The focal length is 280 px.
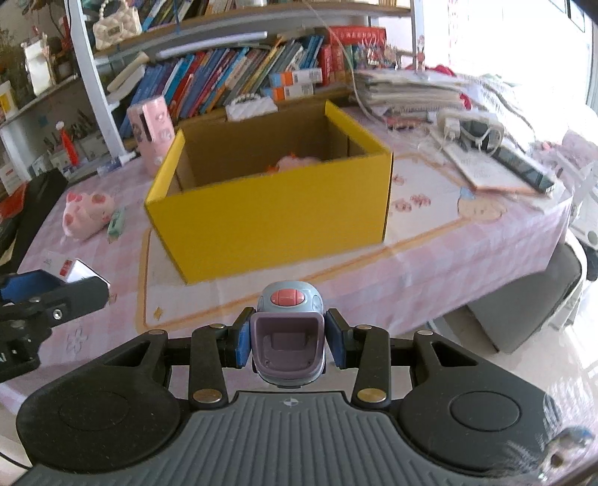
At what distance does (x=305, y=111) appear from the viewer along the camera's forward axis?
0.406 metres

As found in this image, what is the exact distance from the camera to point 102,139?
729 mm

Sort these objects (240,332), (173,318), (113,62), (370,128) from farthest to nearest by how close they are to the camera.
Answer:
(113,62), (370,128), (173,318), (240,332)

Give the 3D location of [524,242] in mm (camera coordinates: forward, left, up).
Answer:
(354, -407, 10)

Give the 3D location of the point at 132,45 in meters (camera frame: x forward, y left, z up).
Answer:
(0.502, 0.410, 0.533)

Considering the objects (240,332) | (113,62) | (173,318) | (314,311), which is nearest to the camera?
(240,332)

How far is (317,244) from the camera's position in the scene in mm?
308

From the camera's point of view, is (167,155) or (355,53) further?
(355,53)

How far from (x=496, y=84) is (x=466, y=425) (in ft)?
5.029

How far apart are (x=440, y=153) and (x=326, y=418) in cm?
57.6

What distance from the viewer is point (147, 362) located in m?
0.067

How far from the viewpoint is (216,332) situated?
9.7cm

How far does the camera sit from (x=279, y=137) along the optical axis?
0.428 meters

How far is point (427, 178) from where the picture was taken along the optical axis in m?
0.425

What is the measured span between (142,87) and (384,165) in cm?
73.9

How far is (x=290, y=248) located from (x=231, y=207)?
0.272 feet

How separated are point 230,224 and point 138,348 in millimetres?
200

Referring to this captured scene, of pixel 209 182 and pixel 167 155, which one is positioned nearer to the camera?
pixel 167 155

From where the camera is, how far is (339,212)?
11.14 inches

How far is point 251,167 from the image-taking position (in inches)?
17.96

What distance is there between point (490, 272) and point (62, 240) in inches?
31.51

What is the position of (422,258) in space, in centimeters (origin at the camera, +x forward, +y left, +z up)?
(30.6, -16.0, -1.2)

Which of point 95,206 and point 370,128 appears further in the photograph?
point 370,128
